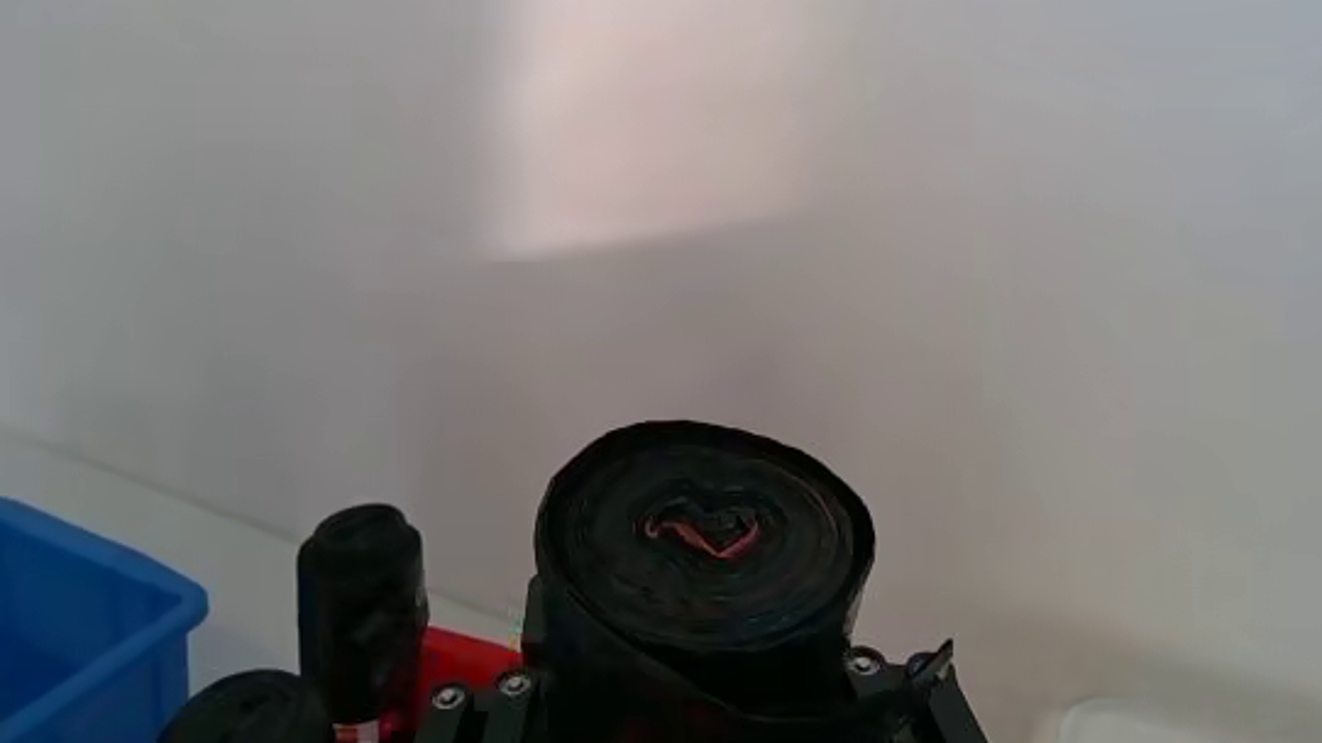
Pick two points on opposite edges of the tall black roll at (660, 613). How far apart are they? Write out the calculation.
True span ≈ 4.1 cm
Edges: (545, 622), (857, 600)
Span in the image = √((857 − 545)² + (622 − 600)²) = 313 px
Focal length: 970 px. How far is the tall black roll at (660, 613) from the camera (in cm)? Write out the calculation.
Depth = focal length × true span / span in the image = 970 × 4.1 / 313 = 12.7 cm
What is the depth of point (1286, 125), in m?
0.32
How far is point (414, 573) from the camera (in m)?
0.32
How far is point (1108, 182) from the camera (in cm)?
34.7
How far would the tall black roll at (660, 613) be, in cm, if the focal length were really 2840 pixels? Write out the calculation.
Depth = focal length × true span / span in the image = 2840 × 4.1 / 313 = 37.2 cm
